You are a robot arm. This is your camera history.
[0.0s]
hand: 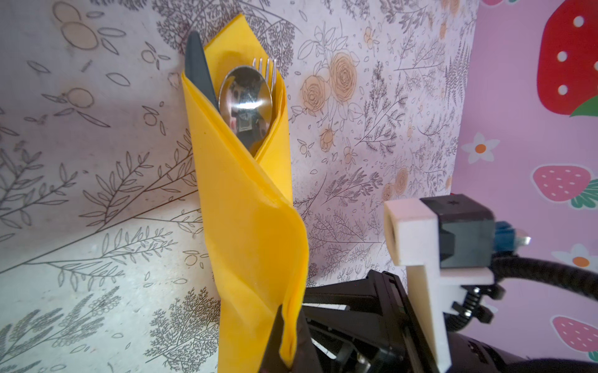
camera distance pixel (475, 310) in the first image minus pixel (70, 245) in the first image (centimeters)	2.6
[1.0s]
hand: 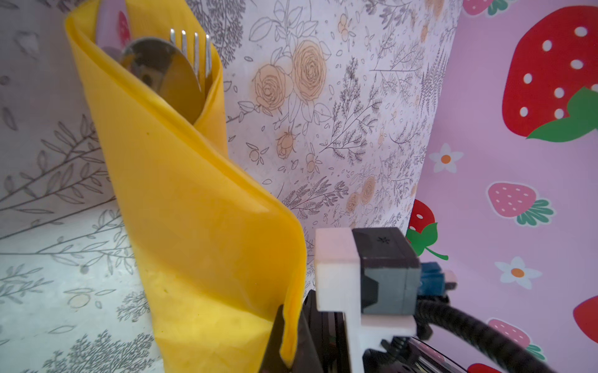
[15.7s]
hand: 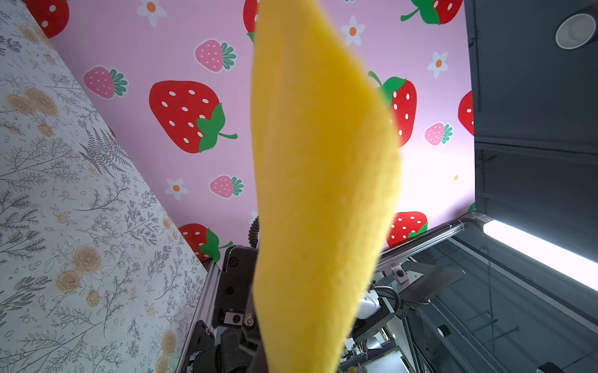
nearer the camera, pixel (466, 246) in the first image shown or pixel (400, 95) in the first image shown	pixel (466, 246) in the first image shown
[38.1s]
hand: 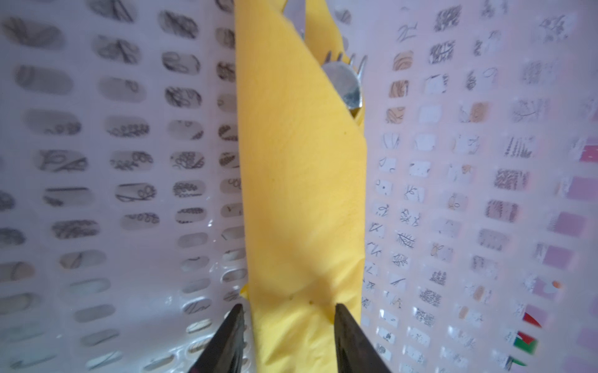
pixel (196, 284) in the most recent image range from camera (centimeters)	8.6
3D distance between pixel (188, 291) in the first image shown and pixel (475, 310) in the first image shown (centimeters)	18.3
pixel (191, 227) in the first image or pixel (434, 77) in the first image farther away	pixel (434, 77) in the first image
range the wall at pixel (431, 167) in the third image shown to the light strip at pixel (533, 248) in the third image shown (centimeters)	31.6
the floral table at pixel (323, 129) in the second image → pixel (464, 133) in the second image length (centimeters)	42.1
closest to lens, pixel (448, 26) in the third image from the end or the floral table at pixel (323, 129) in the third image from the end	floral table at pixel (323, 129) in the third image from the end
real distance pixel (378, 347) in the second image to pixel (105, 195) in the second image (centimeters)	15.2
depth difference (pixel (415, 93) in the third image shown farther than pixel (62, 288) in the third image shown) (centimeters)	32.4
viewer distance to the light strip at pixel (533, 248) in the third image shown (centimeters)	56.0
